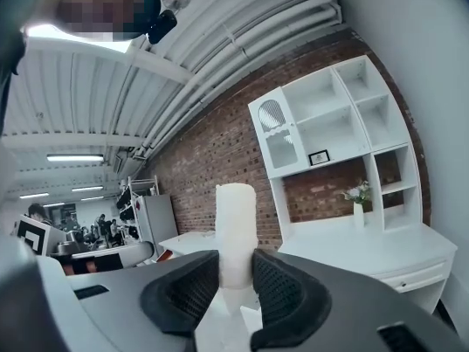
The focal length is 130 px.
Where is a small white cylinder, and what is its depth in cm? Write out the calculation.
Location: (236, 225)
Edges: (216, 236), (256, 235)
Size in the image = sqrt((256 - 216)**2 + (236 - 235)**2) = 40 px
Actual size ~ 3.2 cm
Depth = focal length * actual size / size in the image = 130 * 3.2 / 40 = 10.4 cm
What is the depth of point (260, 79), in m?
1.22
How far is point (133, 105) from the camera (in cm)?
152.7
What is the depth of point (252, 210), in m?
0.10
